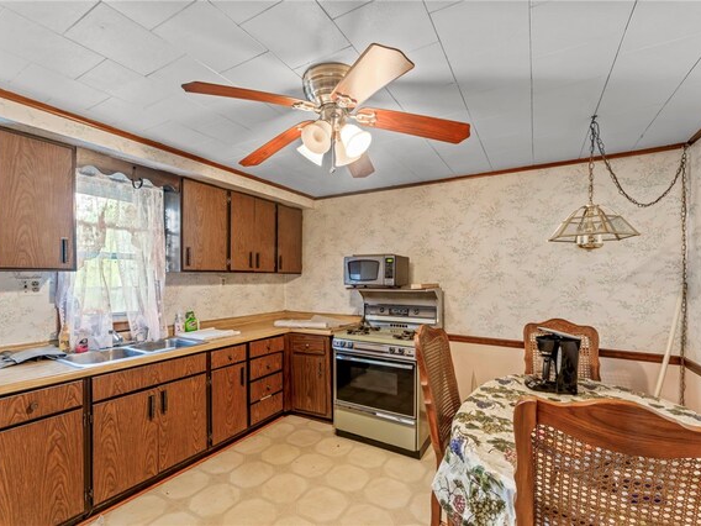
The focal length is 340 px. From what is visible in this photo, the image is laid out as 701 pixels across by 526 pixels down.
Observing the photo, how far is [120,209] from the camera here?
2.57 meters

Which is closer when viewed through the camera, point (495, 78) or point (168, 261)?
point (495, 78)

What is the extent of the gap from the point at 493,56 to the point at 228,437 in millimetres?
3070

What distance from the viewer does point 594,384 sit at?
1.99 metres

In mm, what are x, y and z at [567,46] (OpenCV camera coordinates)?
(871, -875, 1411)

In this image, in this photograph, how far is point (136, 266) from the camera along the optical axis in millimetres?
2643

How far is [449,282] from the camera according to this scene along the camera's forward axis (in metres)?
3.36

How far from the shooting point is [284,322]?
3.57 meters

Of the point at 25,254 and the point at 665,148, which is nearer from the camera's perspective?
the point at 25,254

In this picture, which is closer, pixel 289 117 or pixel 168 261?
pixel 289 117

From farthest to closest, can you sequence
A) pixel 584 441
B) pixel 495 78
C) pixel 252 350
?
pixel 252 350 → pixel 495 78 → pixel 584 441

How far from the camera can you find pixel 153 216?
2.73 m

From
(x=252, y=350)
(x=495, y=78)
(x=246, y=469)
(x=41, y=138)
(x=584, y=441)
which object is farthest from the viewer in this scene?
(x=252, y=350)

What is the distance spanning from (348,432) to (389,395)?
535mm

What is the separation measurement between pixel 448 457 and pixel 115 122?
2555 mm

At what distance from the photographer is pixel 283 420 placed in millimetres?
3291

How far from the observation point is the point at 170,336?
289cm

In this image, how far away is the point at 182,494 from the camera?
2.16 meters

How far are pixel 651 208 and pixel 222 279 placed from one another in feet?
12.2

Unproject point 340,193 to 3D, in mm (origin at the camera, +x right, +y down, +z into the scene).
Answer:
(-130, -794, 3899)

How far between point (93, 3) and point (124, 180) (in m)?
1.66

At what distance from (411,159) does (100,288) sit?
2562 millimetres

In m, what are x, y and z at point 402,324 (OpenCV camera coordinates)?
(0.51, 0.61, 3.41)
